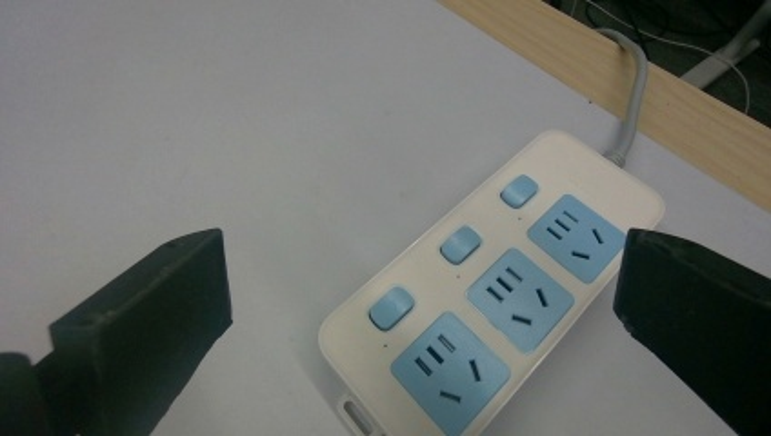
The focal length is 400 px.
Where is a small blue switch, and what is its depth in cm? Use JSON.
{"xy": [395, 304], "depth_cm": 16.0}
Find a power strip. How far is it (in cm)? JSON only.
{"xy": [437, 340], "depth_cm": 15.4}
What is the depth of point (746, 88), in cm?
120.3
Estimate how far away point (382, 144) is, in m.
0.24
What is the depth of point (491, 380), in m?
0.15
